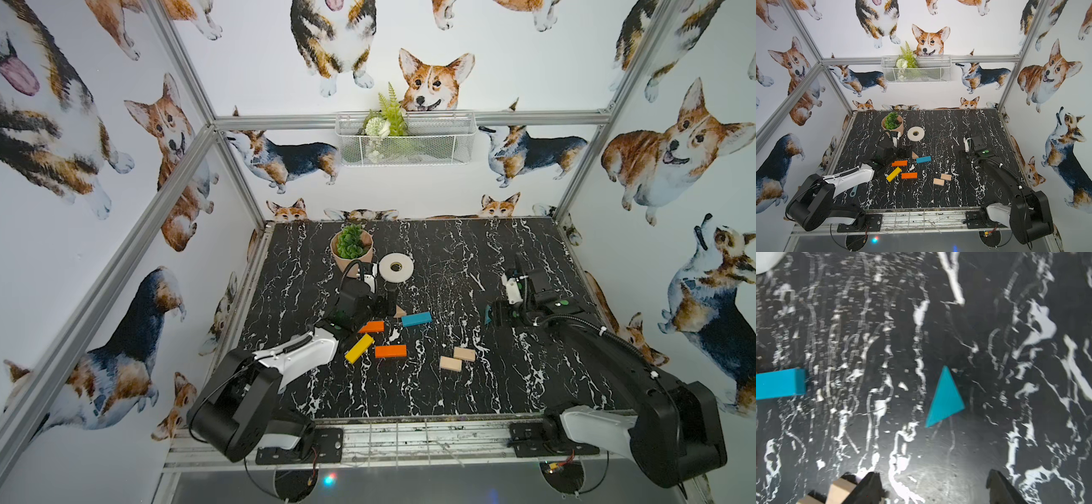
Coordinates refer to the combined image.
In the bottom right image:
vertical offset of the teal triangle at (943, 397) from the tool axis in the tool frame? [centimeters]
About 0.3 centimetres up.
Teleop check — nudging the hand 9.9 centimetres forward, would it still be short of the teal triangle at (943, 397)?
no
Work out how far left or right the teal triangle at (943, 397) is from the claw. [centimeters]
0.7 centimetres right.
